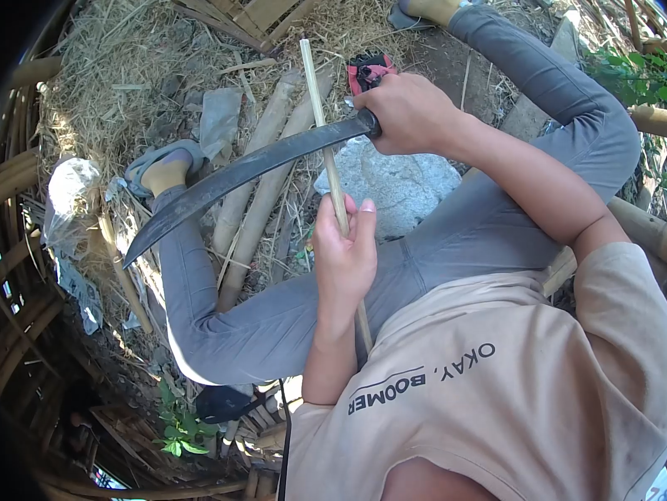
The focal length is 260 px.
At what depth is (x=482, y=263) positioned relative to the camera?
301 mm

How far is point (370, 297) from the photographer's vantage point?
0.36 meters

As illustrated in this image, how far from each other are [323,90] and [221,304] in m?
0.54

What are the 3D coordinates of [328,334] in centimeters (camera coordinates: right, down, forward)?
(-0.6, 9.3, 27.5)

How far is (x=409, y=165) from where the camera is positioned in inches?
15.87

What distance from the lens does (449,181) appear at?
1.316 ft

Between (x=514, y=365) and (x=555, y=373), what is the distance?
39 mm

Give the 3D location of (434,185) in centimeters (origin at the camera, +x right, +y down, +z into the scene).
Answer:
(17.2, -11.3, 41.1)

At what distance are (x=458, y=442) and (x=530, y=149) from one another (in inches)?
11.04

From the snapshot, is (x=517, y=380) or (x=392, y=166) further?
(x=392, y=166)

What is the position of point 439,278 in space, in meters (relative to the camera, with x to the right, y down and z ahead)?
(0.140, 0.037, 0.321)

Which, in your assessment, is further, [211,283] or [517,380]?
[211,283]

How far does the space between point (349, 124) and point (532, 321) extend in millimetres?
267

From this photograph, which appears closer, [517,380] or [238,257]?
[517,380]

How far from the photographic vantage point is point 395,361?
0.25 meters

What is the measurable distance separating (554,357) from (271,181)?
1.672 feet

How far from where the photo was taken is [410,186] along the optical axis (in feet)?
1.36

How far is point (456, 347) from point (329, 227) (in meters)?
0.17

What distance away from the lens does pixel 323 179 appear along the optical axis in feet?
1.41

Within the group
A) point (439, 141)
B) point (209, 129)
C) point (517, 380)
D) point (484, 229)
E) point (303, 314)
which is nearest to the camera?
point (517, 380)

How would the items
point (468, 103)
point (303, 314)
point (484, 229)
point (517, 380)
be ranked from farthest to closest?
point (468, 103), point (303, 314), point (484, 229), point (517, 380)

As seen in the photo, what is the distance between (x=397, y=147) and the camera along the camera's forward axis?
25.0 centimetres

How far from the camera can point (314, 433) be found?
0.26 m
